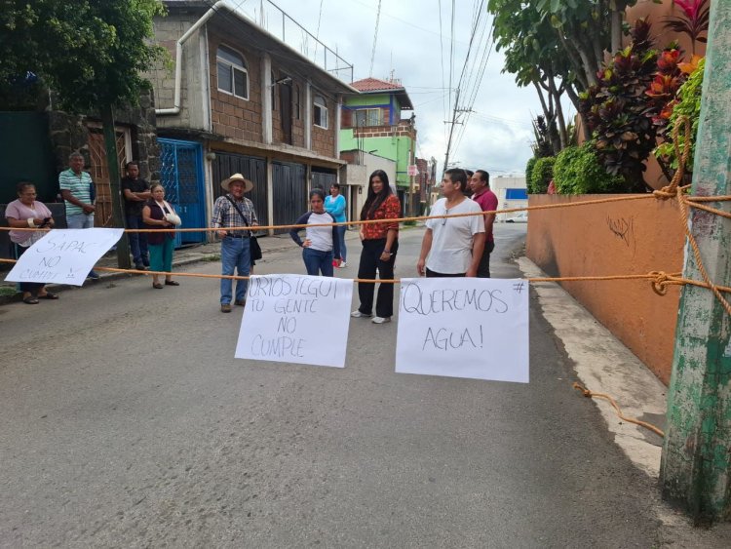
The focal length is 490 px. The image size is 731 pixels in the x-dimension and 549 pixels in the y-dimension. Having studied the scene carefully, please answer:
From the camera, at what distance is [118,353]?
4352 mm

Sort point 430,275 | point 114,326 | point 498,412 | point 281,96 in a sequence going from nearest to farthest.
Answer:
point 498,412 → point 430,275 → point 114,326 → point 281,96

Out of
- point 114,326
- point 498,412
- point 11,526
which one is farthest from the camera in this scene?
point 114,326

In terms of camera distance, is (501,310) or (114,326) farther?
(114,326)

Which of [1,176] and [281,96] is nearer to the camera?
[1,176]

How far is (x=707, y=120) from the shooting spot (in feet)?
6.42

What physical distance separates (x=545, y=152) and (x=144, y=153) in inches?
361

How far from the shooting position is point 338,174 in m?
22.4

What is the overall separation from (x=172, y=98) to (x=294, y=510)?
1287cm

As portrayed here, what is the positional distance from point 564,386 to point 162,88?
1268 centimetres

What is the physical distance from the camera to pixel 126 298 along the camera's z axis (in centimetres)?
656

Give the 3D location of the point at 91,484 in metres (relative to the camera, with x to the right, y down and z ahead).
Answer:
(-1.35, 1.03, 2.40)

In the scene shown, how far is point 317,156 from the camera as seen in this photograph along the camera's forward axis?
738 inches

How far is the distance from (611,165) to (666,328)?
2.26 m

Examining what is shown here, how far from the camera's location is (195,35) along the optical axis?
12.2m

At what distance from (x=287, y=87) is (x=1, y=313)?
43.2 feet

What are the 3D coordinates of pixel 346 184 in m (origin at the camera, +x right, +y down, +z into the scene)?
(-0.88, -4.16, 22.69)

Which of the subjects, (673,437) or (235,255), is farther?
(235,255)

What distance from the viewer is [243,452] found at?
2.71m

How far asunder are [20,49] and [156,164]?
5.23 metres

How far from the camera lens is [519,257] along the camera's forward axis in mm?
12281

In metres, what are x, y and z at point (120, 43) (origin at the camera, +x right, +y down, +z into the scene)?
(-3.45, -3.25, 6.88)

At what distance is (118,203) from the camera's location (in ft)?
26.3
